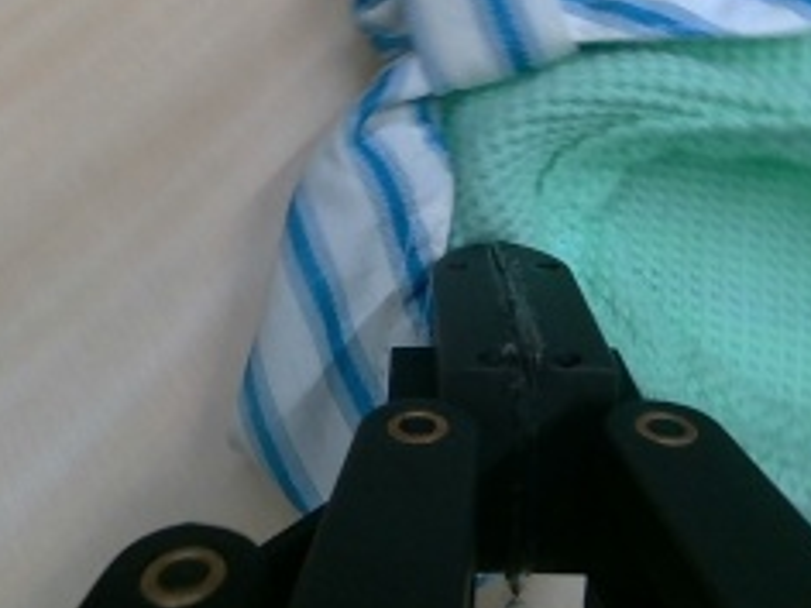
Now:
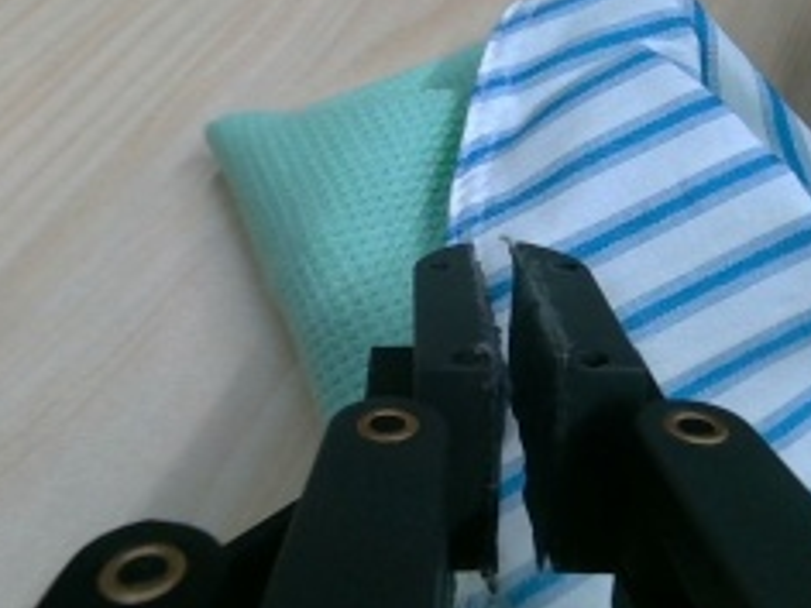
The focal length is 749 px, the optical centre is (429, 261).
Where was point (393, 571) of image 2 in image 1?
on the gripper
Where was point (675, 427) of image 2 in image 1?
on the gripper
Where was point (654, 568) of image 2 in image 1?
on the gripper
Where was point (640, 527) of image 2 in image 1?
on the gripper
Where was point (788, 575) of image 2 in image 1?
on the gripper
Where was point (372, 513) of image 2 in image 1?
on the gripper
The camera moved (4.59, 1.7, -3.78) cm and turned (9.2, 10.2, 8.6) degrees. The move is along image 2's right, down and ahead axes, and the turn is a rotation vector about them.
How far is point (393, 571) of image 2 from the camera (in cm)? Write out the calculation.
Match in image 1: it moves with the camera, so can't triangulate
Depth by eye ≈ 5.2 cm
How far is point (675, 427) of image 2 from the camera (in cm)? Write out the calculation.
Match in image 1: it moves with the camera, so can't triangulate
Depth by eye ≈ 6.7 cm
